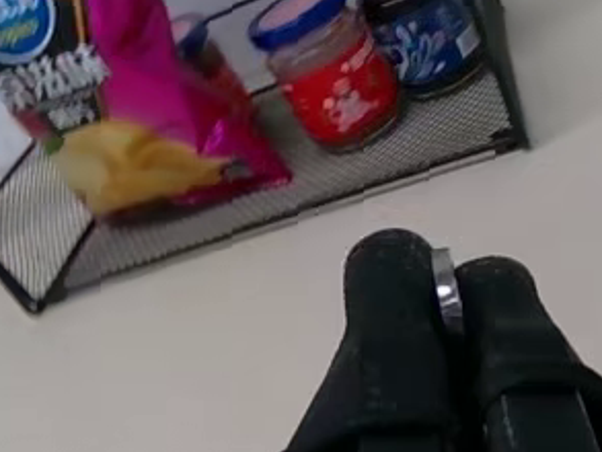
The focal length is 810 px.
* **the spot at (459, 151) depth beyond the spot at (543, 403):** 35 centimeters
* **the spot at (303, 116) distance to camera:** 47 centimeters
* **viewer distance to the spot at (350, 54):** 45 centimeters
